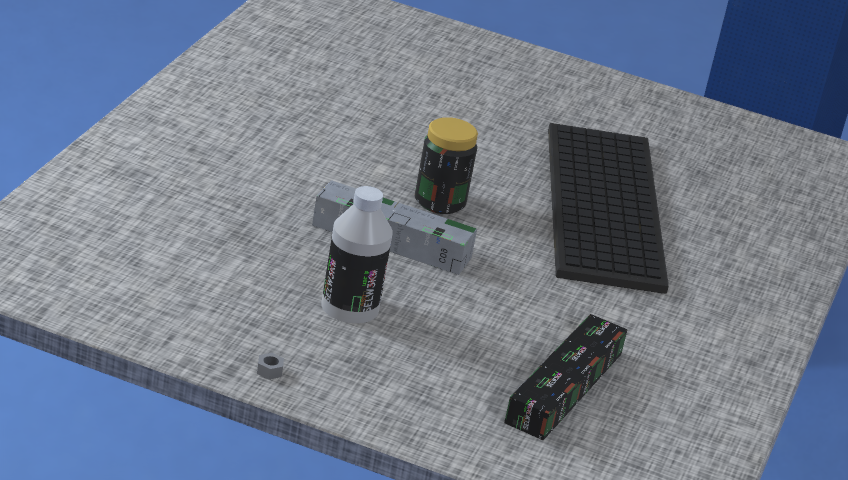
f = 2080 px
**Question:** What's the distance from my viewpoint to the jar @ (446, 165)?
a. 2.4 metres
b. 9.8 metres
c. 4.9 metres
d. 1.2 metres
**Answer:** a. 2.4 metres

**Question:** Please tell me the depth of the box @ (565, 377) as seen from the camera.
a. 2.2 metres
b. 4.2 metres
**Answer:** a. 2.2 metres

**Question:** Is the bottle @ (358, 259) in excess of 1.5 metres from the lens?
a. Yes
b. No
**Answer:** a. Yes

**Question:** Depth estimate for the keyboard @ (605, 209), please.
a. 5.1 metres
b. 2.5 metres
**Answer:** b. 2.5 metres

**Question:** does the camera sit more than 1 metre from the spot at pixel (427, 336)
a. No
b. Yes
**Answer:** b. Yes

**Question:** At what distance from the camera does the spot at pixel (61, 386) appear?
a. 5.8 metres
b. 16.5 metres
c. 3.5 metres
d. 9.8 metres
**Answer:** c. 3.5 metres

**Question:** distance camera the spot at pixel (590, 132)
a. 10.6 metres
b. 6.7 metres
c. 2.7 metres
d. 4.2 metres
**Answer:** c. 2.7 metres

